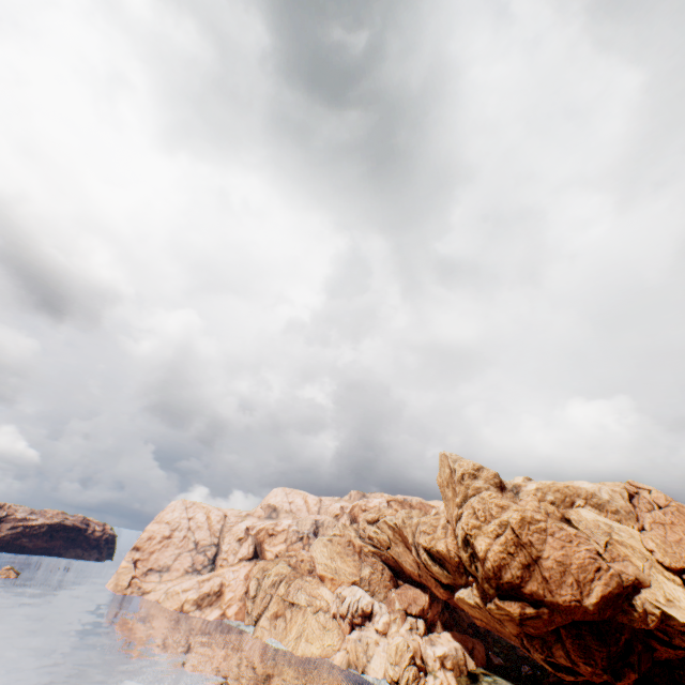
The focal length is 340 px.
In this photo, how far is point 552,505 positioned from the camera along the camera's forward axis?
6556cm

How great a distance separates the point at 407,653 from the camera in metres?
68.2

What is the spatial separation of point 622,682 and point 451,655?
31.7m

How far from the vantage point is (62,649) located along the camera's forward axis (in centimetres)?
5781

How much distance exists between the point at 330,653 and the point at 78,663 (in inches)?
2001

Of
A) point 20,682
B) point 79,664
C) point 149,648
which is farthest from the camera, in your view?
point 149,648

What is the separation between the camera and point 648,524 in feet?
195

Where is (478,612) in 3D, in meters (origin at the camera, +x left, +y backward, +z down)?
(-28.39, -71.25, 56.22)

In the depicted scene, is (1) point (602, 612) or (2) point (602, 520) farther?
(2) point (602, 520)

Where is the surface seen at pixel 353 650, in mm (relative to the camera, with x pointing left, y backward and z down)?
(-2500, -76188, 68450)

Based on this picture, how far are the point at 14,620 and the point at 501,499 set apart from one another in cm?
9541

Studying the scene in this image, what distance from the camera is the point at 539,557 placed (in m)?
52.8

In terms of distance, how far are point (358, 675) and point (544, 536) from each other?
167 feet

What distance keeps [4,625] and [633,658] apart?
4192 inches

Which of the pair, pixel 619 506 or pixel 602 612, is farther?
pixel 619 506

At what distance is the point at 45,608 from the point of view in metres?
75.6

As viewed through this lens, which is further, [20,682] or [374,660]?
[374,660]

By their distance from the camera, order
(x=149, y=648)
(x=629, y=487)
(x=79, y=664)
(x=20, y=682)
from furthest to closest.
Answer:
(x=629, y=487) → (x=149, y=648) → (x=79, y=664) → (x=20, y=682)

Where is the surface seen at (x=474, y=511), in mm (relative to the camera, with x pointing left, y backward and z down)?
(-23675, -61344, 30193)

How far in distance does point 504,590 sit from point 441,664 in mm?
32772

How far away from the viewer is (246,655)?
70.6m

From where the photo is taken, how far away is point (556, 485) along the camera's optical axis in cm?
6781

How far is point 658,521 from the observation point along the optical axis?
5900 centimetres
